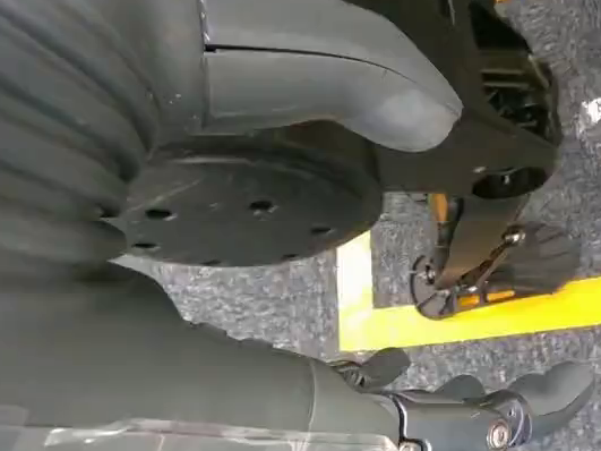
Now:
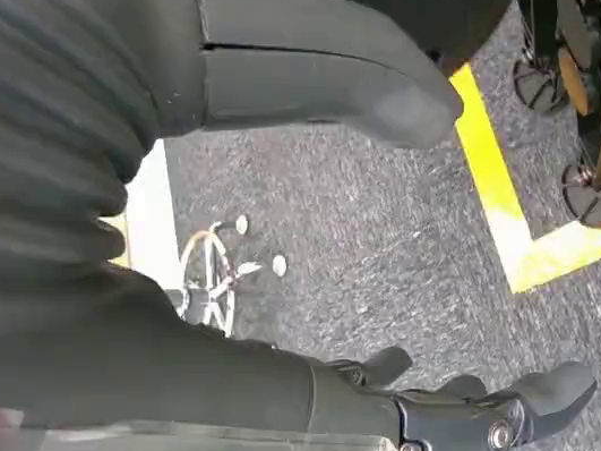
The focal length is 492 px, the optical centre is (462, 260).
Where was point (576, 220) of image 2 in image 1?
[414, 305]
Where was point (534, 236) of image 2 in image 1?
[375, 305]
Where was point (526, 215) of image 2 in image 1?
[374, 284]
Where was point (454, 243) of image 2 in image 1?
[300, 285]
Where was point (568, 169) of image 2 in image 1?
[420, 260]
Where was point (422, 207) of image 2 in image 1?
hidden
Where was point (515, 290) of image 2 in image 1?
[343, 349]
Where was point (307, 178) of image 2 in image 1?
hidden
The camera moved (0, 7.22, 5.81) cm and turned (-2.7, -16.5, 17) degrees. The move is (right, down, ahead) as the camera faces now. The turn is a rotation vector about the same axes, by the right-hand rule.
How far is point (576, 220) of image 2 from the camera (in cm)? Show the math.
Match in image 1: (414, 305)
Lens distortion: small
Corrected for the turn = (414, 305) rotated by (2.7, 16.5, -17) degrees = (567, 273)
Disparity in y = 273 - 220 = 53 px
Pixels from centre = 273 - 260 = 13 px
Depth = (focal length * move down - pixels from centre * move ahead) / disparity = (492 * 7.22 - 13 * 5.81) / 53 = (3552.24 - 75.53) / 53 = 3476.71 / 53 = 65.6 cm
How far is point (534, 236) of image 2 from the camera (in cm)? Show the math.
Match in image 1: (375, 305)
Lens distortion: small
Corrected for the turn = (375, 305) rotated by (2.7, 16.5, -17) degrees = (529, 284)
Disparity in y = 284 - 236 = 48 px
Pixels from centre = 284 - 260 = 24 px
Depth = (focal length * move down - pixels from centre * move ahead) / disparity = (492 * 7.22 - 24 * 5.81) / 48 = (3552.24 - 139.44) / 48 = 3412.8 / 48 = 71.1 cm
